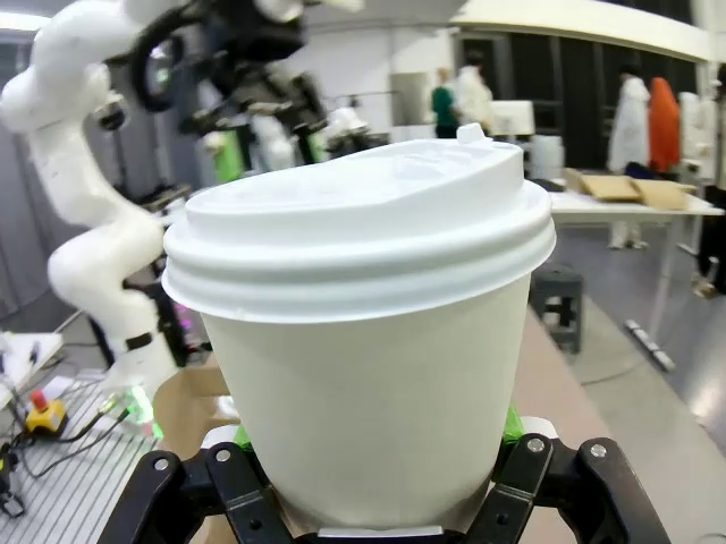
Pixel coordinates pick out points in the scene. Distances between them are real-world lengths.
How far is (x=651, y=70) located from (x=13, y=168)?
8.307 metres

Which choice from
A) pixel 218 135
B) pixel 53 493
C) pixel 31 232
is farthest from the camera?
pixel 31 232

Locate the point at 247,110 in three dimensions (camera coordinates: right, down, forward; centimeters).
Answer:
(-9.0, -13.5, 29.6)

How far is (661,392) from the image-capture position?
1.638 m

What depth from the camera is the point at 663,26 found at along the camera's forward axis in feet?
14.391

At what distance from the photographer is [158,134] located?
178.06 inches

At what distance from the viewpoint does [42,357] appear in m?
0.785

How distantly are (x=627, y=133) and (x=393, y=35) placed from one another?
401.6cm

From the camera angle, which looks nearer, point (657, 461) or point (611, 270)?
point (657, 461)

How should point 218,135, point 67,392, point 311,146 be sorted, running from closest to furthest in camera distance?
1. point 218,135
2. point 311,146
3. point 67,392

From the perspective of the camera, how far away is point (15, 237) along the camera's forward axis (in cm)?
274.7

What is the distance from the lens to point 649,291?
8.609 feet

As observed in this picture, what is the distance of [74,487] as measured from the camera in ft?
1.850

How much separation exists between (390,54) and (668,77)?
180.17 inches

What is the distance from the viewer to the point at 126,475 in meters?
0.611

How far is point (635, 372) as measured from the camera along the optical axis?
72.01 inches

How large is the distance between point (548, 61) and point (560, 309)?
15.672 feet

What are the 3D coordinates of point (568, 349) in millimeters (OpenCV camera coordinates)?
(1174, 378, 2144)

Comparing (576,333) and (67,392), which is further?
(576,333)

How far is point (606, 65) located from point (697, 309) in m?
4.595

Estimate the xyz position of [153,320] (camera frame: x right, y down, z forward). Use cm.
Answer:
(-40.3, 7.1, 72.7)

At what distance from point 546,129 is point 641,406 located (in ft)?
16.508

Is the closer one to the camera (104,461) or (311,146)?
(311,146)
